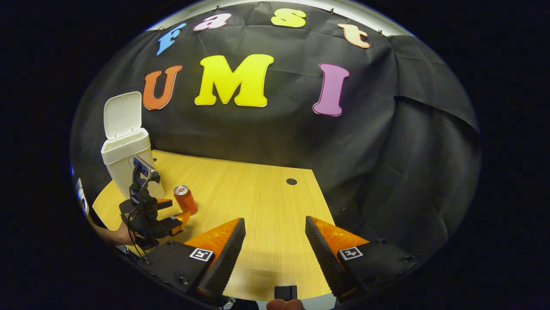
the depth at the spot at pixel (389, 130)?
Around 53.4 cm.
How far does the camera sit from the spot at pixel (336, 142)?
Around 63.1 cm.
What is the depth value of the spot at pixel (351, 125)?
Around 57.7 cm.
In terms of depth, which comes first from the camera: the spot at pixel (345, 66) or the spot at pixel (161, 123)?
The spot at pixel (345, 66).
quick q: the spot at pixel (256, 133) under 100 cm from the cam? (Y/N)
Y.
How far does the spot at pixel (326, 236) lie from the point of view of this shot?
Around 9.5 cm.
